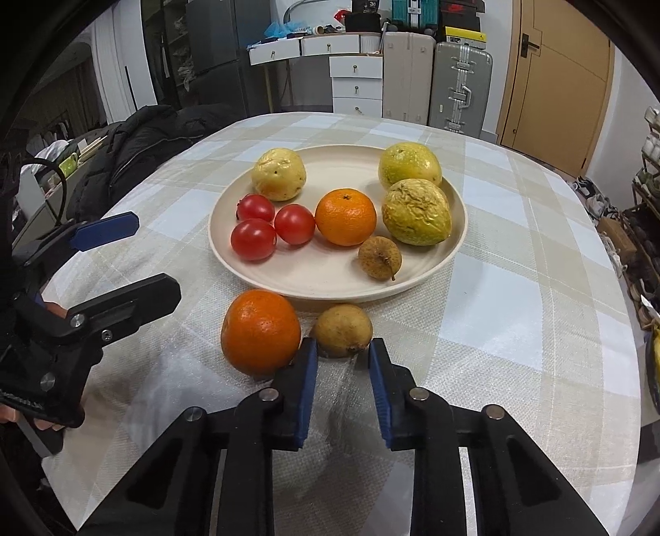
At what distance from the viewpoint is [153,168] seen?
2.046ft

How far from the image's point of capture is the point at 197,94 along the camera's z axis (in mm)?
2008

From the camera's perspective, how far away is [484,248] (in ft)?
0.726

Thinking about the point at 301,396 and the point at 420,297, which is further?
the point at 420,297

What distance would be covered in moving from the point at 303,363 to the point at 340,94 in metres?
2.163

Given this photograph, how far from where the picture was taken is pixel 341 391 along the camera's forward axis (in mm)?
146

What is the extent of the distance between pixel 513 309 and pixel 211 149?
58.2 cm

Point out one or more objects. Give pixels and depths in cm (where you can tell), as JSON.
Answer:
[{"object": "dark jacket", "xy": [136, 148]}, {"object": "cream plate", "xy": [326, 272], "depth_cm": 19.9}]

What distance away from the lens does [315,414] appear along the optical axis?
0.138m

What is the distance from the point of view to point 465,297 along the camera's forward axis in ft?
0.612

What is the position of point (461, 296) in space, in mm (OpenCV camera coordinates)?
(96, 9, 188)

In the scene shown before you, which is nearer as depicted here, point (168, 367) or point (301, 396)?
point (301, 396)

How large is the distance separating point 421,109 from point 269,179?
1823 millimetres

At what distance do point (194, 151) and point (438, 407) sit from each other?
0.628 m

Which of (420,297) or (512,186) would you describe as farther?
(512,186)

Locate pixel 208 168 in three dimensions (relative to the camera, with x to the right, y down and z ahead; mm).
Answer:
(-237, -207, 370)

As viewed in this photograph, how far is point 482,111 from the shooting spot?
1249 millimetres

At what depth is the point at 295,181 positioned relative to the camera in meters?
0.237
